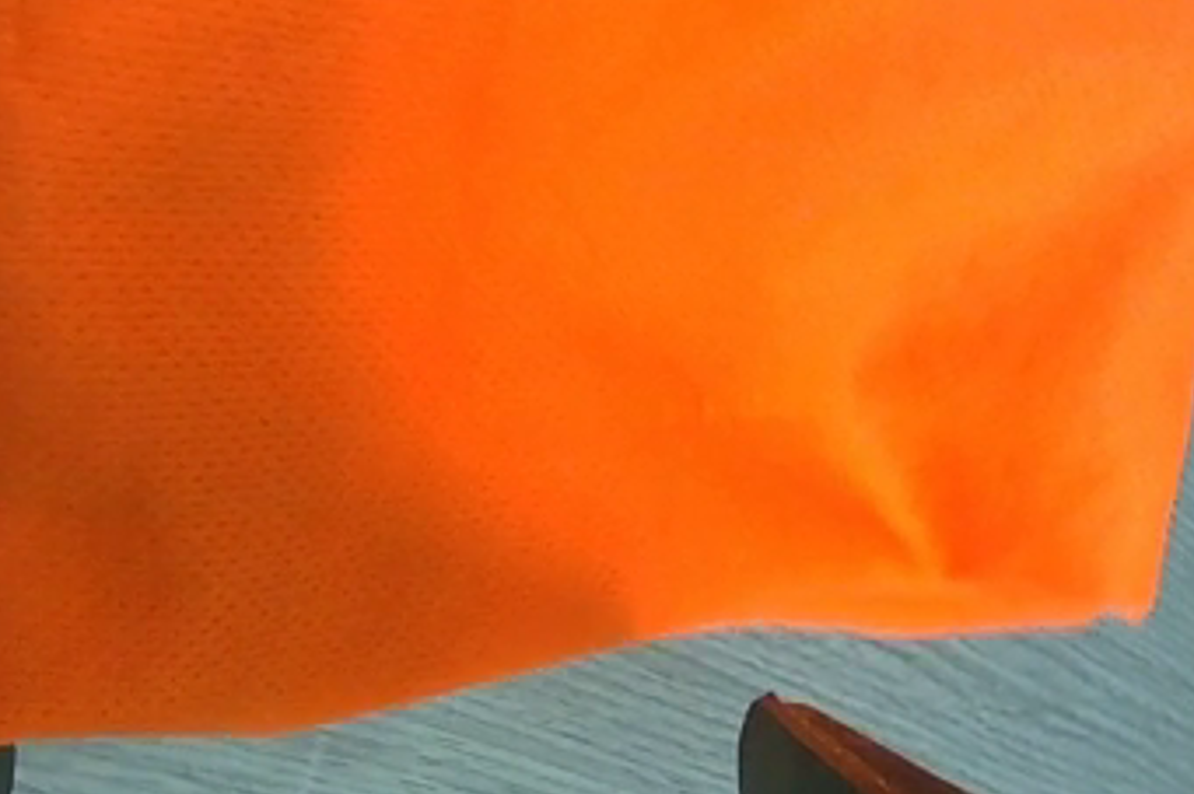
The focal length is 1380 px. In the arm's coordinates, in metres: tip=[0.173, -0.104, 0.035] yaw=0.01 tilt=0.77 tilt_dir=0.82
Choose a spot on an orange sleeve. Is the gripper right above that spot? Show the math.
Orange sleeve: at (495, 197)
Where the gripper would land: (361, 724)
Gap right in the picture ≈ 0.019 m
Gap up in the picture ≈ 0.055 m
Picture right, in the arm's axes = (cos(yaw), sin(yaw)) = (cos(0.01), sin(0.01)) = (1.000, 0.010)
Picture up, in the arm's axes = (-sin(yaw), cos(yaw)) = (-0.010, 1.000)
Move = gap right * picture right + gap up * picture up = 0.019 * (1.000, 0.010) + 0.055 * (-0.010, 1.000) = (0.018, 0.055) m
Goal = tip + move = (0.173, -0.104) + (0.018, 0.055) = (0.191, -0.049) m
Length of the move = sqrt(0.018^2 + 0.055^2) = 0.058 m
Lined up (within 0.02 m)? 0.058 >= 0.02, so no
